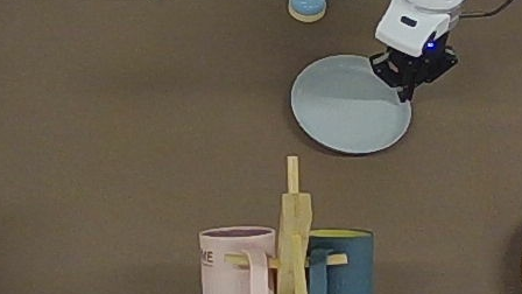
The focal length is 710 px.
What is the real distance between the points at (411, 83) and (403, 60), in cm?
6.8
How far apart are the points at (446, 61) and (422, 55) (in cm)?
8.0
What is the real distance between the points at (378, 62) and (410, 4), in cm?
13.8
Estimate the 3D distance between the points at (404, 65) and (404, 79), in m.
0.036
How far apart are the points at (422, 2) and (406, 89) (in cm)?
20.5
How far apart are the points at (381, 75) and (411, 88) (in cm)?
6.7
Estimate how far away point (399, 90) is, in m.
1.088
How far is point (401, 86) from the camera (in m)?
1.081
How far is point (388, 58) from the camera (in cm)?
102.5
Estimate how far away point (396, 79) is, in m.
1.066
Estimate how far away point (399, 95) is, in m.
1.095
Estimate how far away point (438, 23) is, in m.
0.912
